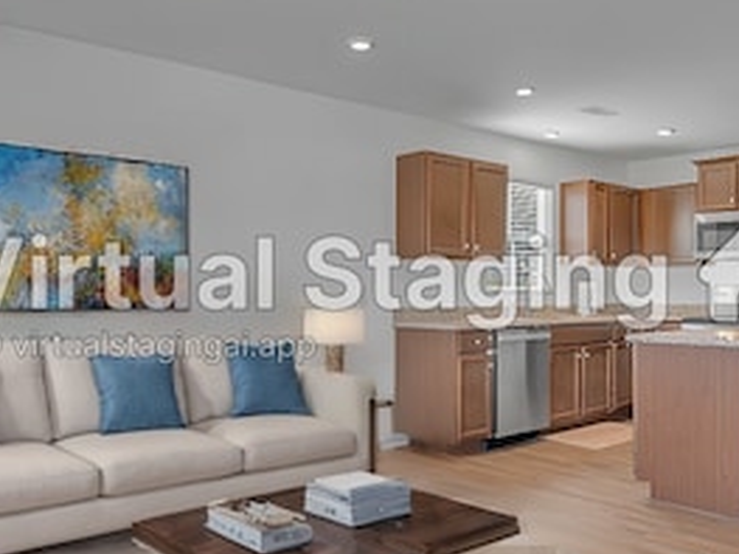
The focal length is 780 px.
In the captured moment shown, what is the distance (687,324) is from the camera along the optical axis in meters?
6.91

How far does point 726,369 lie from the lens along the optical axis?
13.0 ft

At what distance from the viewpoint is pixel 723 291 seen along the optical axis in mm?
6861

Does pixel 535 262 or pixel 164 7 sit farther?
pixel 535 262

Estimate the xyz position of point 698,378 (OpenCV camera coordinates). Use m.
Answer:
(1.78, 0.55, 4.11)

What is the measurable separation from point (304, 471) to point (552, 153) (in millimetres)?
4346

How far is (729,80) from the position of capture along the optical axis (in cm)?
487

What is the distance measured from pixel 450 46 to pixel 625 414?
4167mm

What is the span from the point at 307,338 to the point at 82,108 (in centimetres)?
188

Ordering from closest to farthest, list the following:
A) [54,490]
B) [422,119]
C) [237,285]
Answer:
1. [54,490]
2. [237,285]
3. [422,119]

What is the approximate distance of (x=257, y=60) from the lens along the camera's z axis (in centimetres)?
462

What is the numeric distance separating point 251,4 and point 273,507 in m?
2.30

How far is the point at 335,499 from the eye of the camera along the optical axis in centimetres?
271

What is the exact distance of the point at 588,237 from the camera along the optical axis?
278 inches

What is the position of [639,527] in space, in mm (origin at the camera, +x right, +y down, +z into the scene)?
(1351, 1248, 3810)

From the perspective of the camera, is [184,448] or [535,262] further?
[535,262]

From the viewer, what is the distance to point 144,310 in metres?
4.58

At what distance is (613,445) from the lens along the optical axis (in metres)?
5.76

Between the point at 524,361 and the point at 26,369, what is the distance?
3.55 meters

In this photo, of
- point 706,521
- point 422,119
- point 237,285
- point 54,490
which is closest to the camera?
point 54,490

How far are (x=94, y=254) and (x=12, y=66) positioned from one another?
1045 millimetres

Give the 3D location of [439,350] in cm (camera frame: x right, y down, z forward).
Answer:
(52, 53, 557)

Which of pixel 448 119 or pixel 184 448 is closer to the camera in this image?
pixel 184 448
